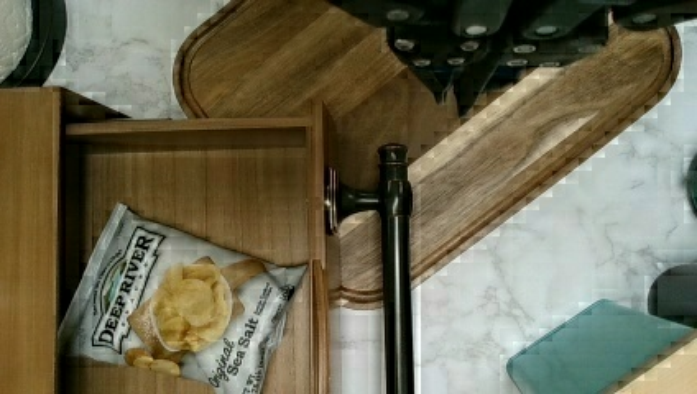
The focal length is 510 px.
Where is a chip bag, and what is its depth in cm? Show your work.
Pixel: (178, 307)
Edge pixels: (84, 276), (278, 342)
Size in the image = sqrt((278 - 84)^2 + (342 - 276)^2) = 205 px
Actual size: about 17.6 cm
Distance from the camera = focal length * actual size / size in the image = 510 * 17.6 / 205 = 43.8 cm
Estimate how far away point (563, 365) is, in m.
0.379
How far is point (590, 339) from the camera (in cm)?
39.1
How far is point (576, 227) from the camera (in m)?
0.451
